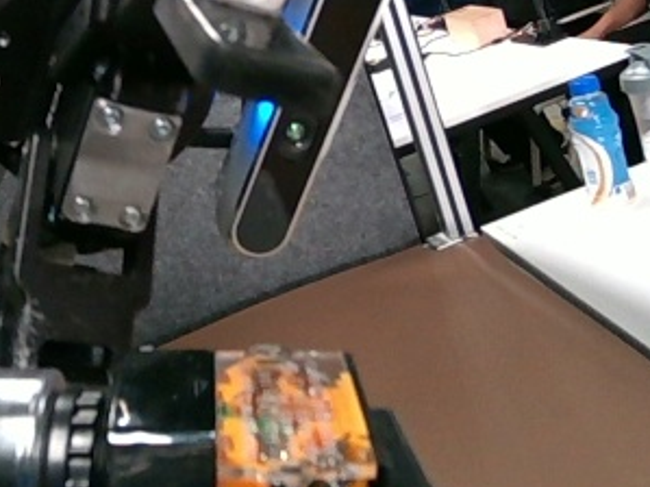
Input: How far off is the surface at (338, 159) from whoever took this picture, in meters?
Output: 1.36 m.
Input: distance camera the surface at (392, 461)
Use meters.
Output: 0.14 m.
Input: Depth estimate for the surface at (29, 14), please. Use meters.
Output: 0.25 m.
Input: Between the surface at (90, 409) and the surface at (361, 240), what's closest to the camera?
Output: The surface at (90, 409).
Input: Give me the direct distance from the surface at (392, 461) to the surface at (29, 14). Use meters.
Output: 0.18 m.
